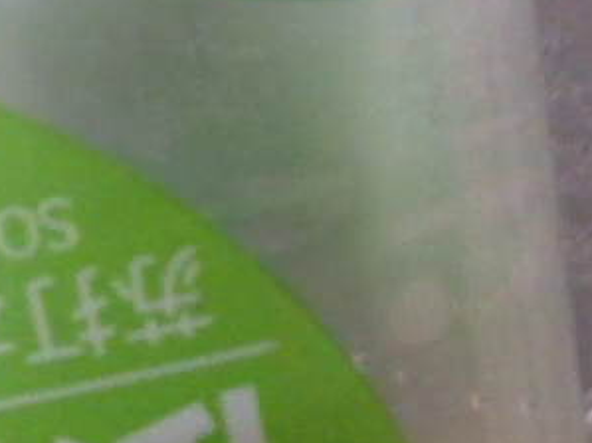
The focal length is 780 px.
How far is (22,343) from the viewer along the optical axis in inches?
1.90

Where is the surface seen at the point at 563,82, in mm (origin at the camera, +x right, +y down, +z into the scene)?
(34, -18, 102)

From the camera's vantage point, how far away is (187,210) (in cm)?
5.0

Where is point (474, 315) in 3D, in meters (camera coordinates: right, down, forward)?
(0.013, 0.007, 0.057)

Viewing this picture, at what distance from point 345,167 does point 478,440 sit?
22 mm

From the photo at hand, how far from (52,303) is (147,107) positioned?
14 mm

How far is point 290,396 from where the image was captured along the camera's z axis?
0.169 ft

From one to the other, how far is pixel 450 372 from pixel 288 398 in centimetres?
1.2

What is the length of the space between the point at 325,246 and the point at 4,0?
2.6cm

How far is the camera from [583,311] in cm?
10.7

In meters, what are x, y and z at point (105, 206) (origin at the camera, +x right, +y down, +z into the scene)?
(-0.012, -0.001, 0.049)

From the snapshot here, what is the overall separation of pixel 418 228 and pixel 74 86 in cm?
2.5

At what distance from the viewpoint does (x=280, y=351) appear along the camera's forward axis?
2.02 inches

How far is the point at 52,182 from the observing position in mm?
48

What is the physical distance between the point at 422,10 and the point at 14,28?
2.8 centimetres

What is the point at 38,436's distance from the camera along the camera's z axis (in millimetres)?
49

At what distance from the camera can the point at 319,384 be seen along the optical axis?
52 millimetres

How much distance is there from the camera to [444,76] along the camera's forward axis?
5.7 centimetres
